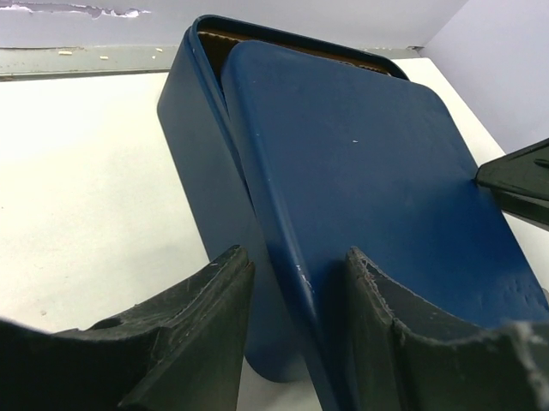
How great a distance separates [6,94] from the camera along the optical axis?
0.19 m

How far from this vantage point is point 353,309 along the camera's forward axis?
0.358 ft

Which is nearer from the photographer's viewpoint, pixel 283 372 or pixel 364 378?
pixel 364 378

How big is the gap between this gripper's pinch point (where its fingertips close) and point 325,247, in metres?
0.01

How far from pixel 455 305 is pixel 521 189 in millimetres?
101

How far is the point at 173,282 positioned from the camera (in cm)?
17.8

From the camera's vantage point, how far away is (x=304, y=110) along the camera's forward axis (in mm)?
172

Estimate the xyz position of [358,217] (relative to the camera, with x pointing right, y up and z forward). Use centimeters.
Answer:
(3.7, -0.5, 16.1)

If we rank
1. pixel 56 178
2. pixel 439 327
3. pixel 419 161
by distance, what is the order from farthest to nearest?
1. pixel 419 161
2. pixel 56 178
3. pixel 439 327

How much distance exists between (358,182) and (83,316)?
12.9 centimetres

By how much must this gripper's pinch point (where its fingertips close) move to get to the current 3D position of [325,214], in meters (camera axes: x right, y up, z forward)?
(0.013, 0.015, 0.002)

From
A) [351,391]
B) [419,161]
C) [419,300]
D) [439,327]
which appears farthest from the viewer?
[419,161]

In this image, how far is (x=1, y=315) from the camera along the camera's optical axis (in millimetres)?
142

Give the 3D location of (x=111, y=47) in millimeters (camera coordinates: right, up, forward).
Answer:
(-108, 105, 258)

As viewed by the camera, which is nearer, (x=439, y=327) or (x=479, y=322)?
(x=439, y=327)

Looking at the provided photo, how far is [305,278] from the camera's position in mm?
132

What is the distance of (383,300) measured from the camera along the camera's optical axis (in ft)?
0.28

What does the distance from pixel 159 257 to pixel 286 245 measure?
0.244ft

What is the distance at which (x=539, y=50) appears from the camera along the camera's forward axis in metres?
0.46

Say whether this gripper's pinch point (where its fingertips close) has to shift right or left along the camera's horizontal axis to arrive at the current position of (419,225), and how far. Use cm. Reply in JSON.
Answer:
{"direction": "right", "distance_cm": 6.5}

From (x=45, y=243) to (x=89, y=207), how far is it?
24 mm

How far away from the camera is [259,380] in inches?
6.78

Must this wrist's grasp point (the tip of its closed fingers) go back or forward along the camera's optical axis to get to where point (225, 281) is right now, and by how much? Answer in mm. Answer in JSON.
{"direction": "back", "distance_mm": 41}

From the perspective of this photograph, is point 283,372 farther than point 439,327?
Yes

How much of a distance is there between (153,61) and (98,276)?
171mm

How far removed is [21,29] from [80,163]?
96 millimetres

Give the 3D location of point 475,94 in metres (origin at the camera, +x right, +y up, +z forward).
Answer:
(0.302, 0.167, 0.531)
